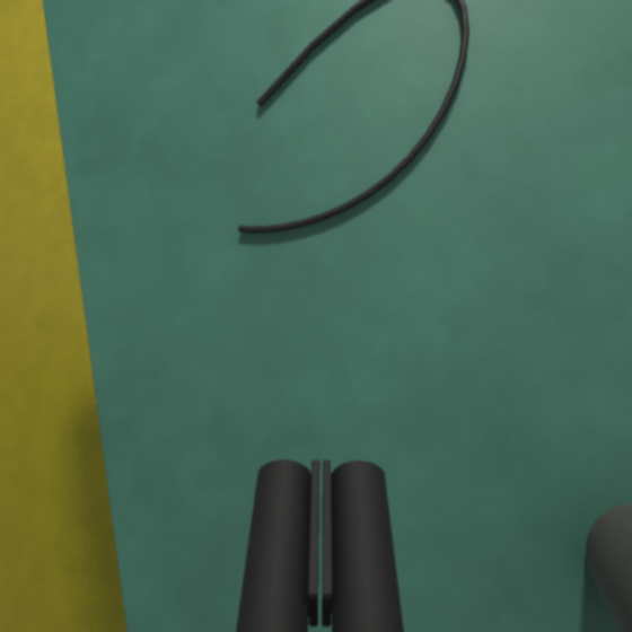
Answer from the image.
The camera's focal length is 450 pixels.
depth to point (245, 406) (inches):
11.1
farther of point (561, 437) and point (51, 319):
point (51, 319)
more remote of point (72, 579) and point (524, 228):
point (72, 579)
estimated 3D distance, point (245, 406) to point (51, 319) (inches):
40.4
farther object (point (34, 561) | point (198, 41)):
point (34, 561)
